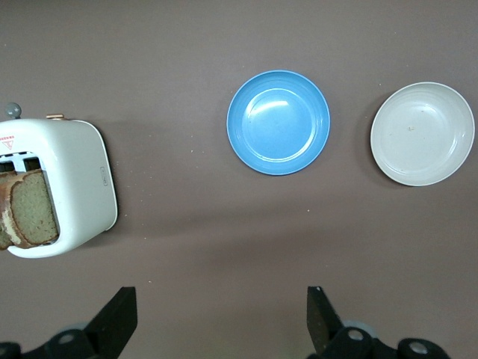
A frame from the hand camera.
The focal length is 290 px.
Tell me how wide the blue plate seen at <278, 115> is. (in inches) Number only.
7.8
Can you tell how far the blue plate seen at <278, 115> is from the camera? (in inches) Number only.
22.5
What's the straight distance from the white toaster seen at <67, 147> over to the blue plate seen at <278, 115>? (in inches) Number only.
14.9
